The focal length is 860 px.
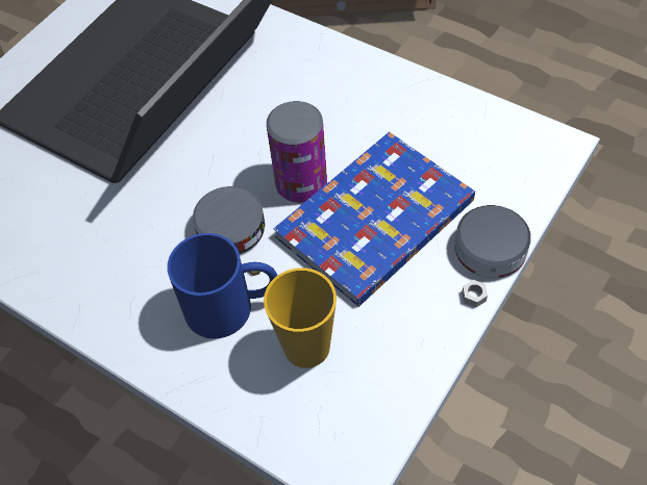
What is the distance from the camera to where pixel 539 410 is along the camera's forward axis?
1835mm

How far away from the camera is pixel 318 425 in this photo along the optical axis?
0.915 metres

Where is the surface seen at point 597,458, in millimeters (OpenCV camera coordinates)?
(559, 441, 1773)

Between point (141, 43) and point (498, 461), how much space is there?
3.641 ft

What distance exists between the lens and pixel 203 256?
0.969 metres

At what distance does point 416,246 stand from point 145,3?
585 mm

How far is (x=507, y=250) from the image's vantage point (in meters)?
0.982

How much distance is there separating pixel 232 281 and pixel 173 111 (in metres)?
0.301

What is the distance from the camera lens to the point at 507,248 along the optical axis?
0.983 m

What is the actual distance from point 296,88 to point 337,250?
0.932ft

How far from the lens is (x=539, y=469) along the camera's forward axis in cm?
176.6

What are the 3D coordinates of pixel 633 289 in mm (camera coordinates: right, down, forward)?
(710, 108, 1983)

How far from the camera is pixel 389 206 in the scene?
104.3 centimetres

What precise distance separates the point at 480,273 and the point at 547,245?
44.16 inches

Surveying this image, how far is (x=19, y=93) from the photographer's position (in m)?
1.187

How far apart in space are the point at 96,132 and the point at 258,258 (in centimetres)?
29.9

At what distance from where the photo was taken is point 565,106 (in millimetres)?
2294

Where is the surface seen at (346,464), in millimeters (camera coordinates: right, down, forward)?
(24, 229, 890)
